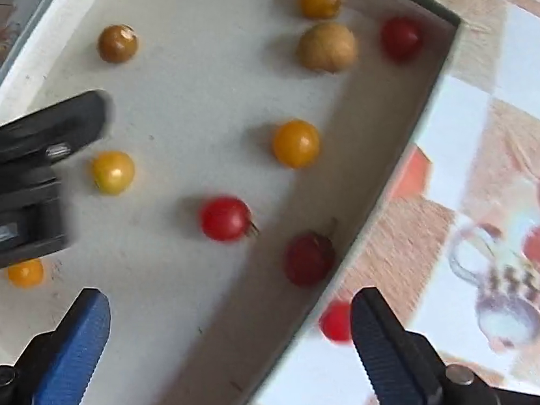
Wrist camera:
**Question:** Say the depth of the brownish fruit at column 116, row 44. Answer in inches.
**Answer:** 7.8 inches

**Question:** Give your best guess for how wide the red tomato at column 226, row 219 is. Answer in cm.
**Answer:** 2.3 centimetres

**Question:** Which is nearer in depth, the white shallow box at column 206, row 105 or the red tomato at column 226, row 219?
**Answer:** the red tomato

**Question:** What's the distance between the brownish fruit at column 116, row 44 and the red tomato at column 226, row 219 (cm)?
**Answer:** 11.1 centimetres

